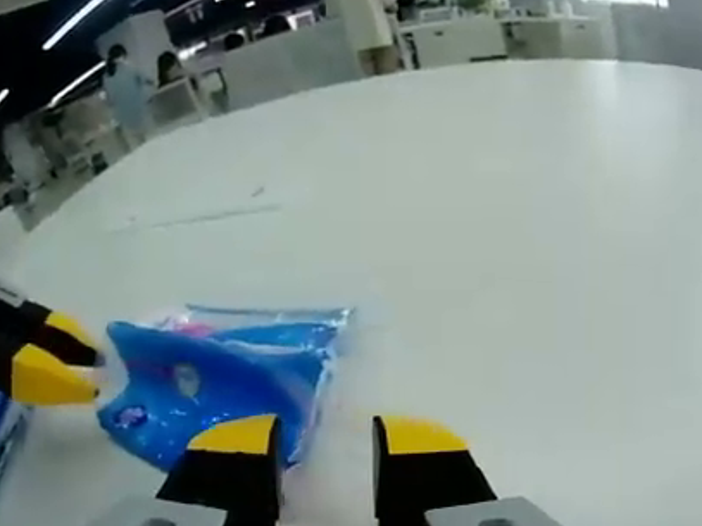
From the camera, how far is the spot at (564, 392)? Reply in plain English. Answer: I'd say 13.3 cm.
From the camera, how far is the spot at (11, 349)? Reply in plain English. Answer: I'd say 12.4 cm.
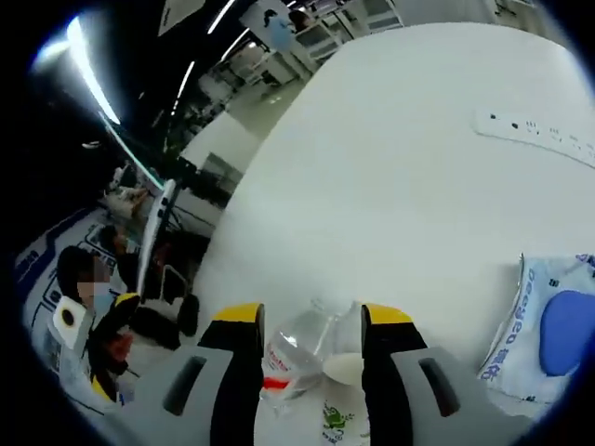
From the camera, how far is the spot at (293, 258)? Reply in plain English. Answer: I'd say 24.3 cm.
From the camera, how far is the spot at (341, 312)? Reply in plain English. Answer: I'd say 17.4 cm.
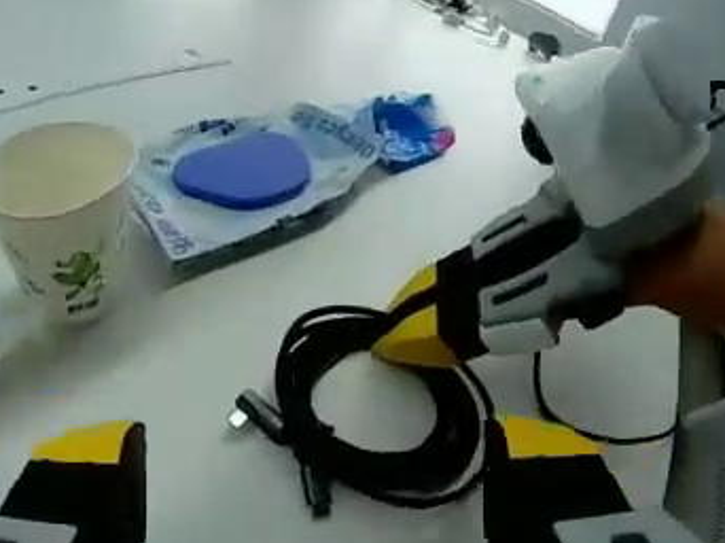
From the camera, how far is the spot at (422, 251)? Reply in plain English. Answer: I'd say 32.2 cm.
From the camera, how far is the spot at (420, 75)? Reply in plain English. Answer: I'd say 63.4 cm.
